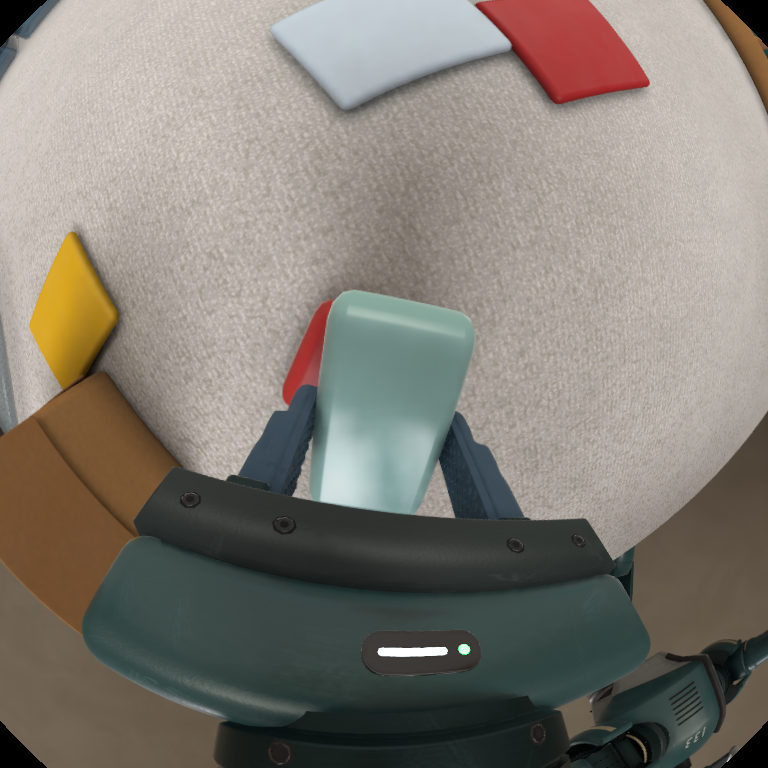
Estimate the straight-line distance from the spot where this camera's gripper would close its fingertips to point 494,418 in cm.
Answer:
10.5

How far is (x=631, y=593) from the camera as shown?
49.3 cm

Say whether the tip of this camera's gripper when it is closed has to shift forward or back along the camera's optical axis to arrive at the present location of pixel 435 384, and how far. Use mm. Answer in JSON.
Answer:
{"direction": "back", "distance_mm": 34}

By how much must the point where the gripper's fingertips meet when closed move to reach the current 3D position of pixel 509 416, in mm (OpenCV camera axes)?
(95, 8, 63)

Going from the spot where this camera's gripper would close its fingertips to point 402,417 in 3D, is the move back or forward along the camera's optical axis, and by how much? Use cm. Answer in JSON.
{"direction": "back", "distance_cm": 2.9}

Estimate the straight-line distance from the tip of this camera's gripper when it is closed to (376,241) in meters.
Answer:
0.100

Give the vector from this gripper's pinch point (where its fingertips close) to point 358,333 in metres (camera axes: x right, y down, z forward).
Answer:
(-0.007, -0.034, -0.043)

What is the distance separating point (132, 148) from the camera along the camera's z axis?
12.2 cm

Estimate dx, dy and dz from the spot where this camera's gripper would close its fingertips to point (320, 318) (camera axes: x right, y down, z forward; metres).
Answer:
(-0.032, -0.051, 0.010)

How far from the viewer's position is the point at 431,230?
0.537 feet

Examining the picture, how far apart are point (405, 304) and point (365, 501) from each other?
92 millimetres

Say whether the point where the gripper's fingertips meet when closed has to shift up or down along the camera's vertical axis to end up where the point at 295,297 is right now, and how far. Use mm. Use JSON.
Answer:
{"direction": "up", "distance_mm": 69}

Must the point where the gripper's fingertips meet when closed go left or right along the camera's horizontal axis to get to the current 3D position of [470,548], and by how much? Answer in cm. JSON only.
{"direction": "right", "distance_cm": 2.0}

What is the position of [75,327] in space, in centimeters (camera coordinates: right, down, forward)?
(-25.7, -4.7, 16.1)

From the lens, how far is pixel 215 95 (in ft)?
0.382

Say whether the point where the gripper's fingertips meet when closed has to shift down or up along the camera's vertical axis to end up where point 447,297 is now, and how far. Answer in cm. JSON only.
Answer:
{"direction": "up", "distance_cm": 6.9}

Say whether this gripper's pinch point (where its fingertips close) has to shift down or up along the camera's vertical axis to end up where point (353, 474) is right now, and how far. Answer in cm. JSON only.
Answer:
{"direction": "down", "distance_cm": 2.5}

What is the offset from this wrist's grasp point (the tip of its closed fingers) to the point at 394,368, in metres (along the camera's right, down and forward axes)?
(0.006, -0.022, -0.037)

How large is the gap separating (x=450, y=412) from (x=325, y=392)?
0.051 metres

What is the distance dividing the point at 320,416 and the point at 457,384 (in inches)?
2.25
